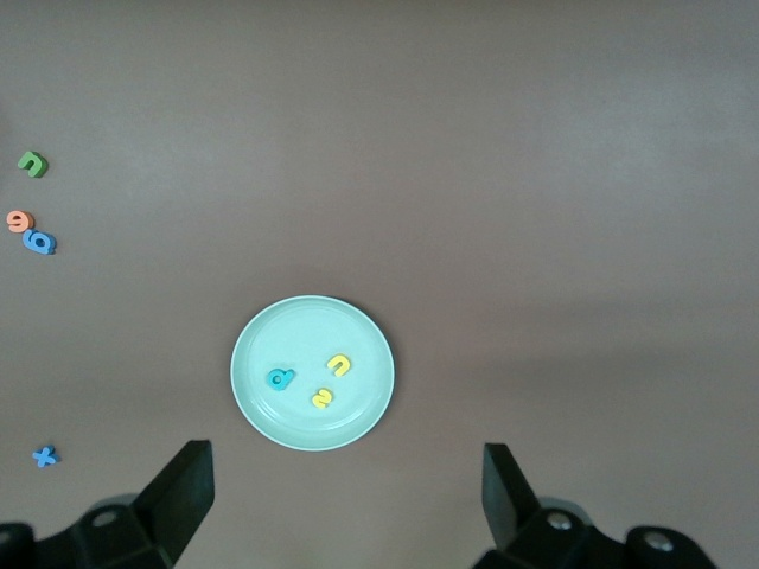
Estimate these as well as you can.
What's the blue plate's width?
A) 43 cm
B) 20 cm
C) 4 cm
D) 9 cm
B) 20 cm
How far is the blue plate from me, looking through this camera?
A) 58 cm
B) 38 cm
A) 58 cm
